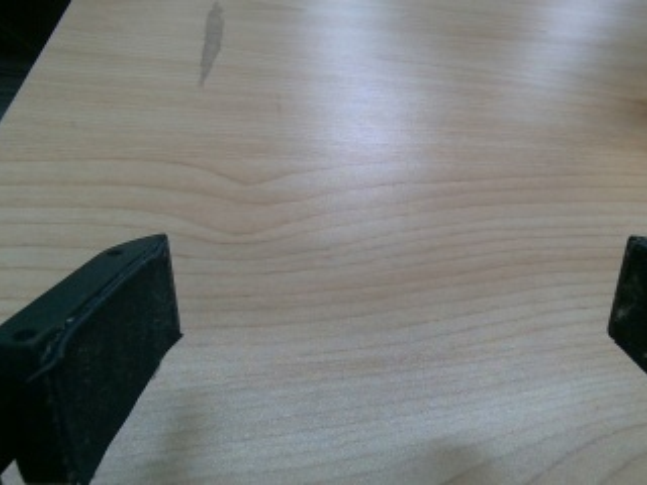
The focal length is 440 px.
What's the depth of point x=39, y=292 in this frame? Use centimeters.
13.7 centimeters from the camera.
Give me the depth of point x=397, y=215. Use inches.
It's 6.9 inches away.
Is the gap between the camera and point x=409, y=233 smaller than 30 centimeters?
yes
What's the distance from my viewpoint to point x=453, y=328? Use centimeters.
Looks like 14.3 centimeters.
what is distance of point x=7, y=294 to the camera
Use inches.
Roughly 5.4 inches from the viewpoint.
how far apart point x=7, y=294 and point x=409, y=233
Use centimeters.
Roughly 13.4 centimeters in a straight line.
